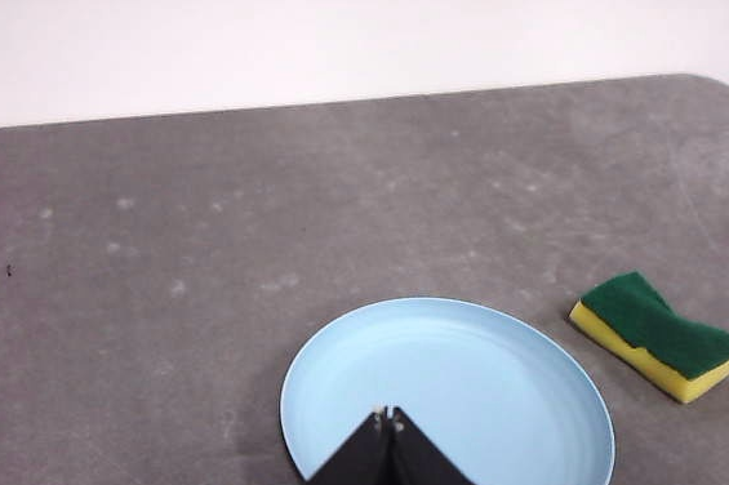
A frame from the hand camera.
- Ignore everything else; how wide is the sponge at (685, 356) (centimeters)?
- about 5.1cm
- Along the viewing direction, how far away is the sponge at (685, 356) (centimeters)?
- about 41.3cm
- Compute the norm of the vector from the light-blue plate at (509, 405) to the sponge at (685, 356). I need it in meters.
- about 0.132m
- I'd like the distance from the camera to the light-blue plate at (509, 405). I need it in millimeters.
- about 396mm
